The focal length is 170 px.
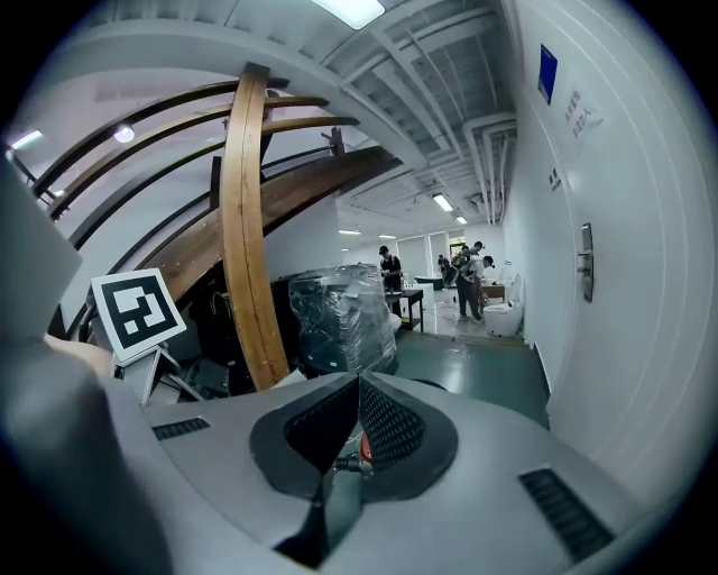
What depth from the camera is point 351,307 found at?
109.9 cm

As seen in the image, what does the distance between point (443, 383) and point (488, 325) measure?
1.868 metres

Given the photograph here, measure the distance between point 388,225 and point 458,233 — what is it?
2075 mm

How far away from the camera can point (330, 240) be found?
265.5 centimetres

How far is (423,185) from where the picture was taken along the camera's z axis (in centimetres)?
286.1

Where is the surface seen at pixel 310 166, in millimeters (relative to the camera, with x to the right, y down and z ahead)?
(-305, -758, 895)

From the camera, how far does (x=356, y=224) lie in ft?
13.930

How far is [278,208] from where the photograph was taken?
77.3cm

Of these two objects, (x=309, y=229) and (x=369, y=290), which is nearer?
(x=369, y=290)

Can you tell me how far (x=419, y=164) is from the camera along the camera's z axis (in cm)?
188.1

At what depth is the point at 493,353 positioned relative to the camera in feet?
4.997

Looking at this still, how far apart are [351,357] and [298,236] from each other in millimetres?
1785

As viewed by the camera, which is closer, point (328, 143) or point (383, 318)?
point (383, 318)

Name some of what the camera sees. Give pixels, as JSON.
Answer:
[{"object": "red vacuum cleaner", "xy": [362, 446]}]

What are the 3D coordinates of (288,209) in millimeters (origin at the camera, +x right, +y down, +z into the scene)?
(-374, -424, 814)

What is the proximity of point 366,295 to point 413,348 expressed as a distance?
118.5 centimetres

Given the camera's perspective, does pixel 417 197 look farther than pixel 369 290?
Yes

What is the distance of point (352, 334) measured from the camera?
1095mm
